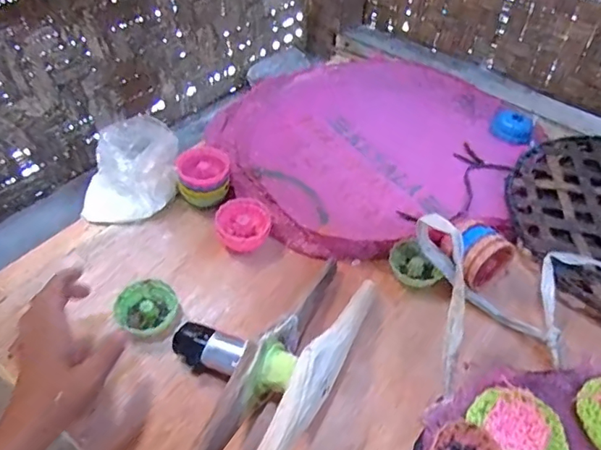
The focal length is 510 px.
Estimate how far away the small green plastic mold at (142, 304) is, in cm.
52.6
